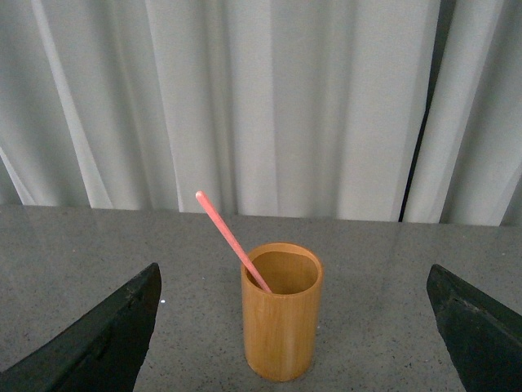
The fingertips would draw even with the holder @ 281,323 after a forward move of 5.2 in.
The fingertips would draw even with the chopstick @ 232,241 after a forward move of 6.8 in.
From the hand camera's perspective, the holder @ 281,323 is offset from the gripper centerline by 7.3 in down.
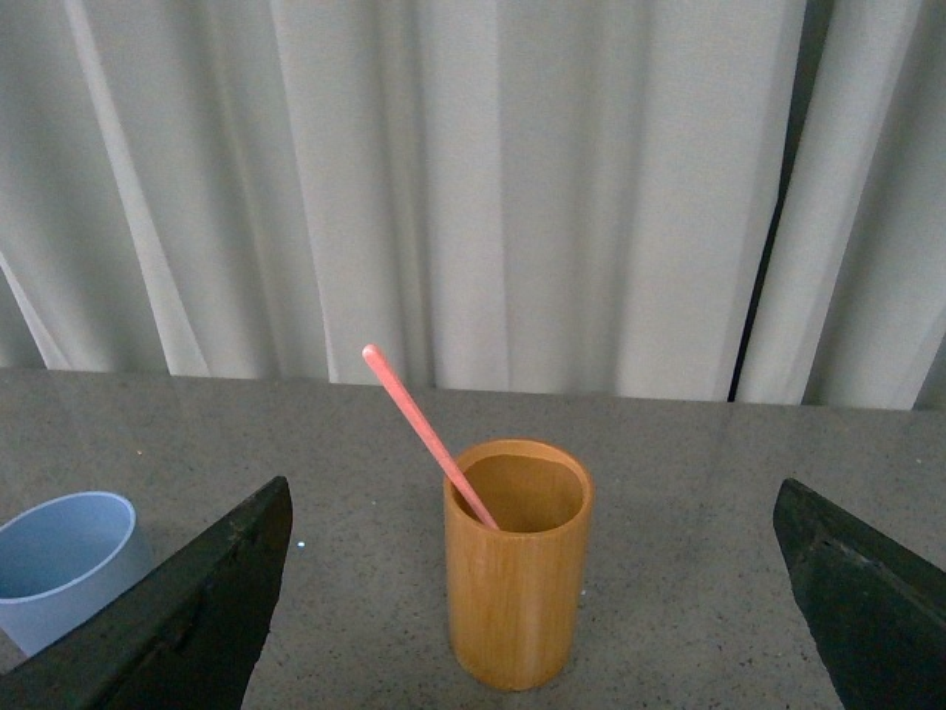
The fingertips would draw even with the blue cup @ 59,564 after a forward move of 6.9 in.
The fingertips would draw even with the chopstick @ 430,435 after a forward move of 6.8 in.
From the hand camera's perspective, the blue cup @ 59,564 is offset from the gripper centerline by 8.7 in down.
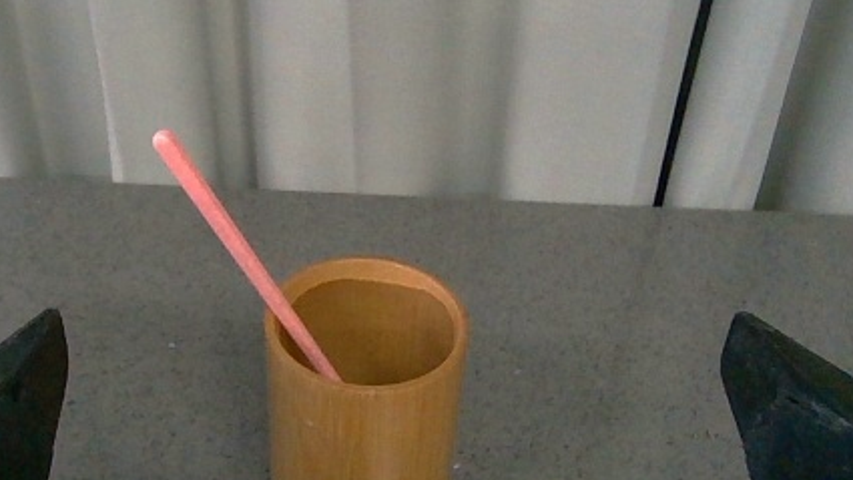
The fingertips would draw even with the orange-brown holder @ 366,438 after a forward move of 5.1 in.
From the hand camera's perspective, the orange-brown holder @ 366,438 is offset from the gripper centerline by 6.8 in down.
